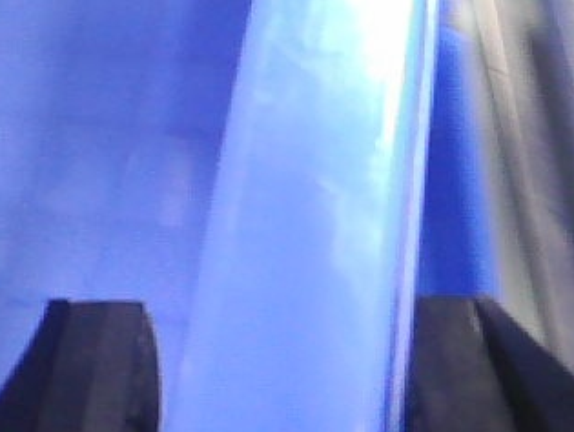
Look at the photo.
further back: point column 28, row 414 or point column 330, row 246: point column 330, row 246
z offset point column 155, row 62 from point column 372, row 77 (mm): 177
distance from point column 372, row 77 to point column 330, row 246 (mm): 26
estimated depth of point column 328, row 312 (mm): 108
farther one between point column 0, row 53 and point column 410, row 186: point column 0, row 53
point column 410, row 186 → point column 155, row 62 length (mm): 197
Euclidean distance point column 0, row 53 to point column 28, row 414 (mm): 236
